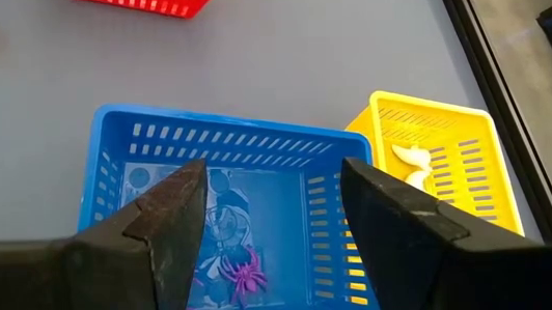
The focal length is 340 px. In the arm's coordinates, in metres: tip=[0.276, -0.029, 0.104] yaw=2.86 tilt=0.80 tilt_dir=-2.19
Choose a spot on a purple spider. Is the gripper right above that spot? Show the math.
Purple spider: at (243, 274)
Going straight down, the gripper lands at: (199, 216)
Offset right in the picture ~ 0.027 m
Offset up in the picture ~ -0.033 m
Picture right, in the arm's axes = (cos(yaw), sin(yaw)) = (cos(2.86), sin(2.86)) = (-0.961, 0.278)
Picture up, in the arm's axes = (-sin(yaw), cos(yaw)) = (-0.278, -0.961)
Move = offset right * picture right + offset up * picture up = 0.027 * (-0.961, 0.278) + (-0.033) * (-0.278, -0.961) = (-0.017, 0.039) m
Target = tip + move = (0.276, -0.029) + (-0.017, 0.039) = (0.259, 0.010) m
Distance to move = sqrt((-0.017)**2 + 0.039**2) = 0.043 m
Lined up (within 0.02 m)? 0.043 >= 0.02, so no
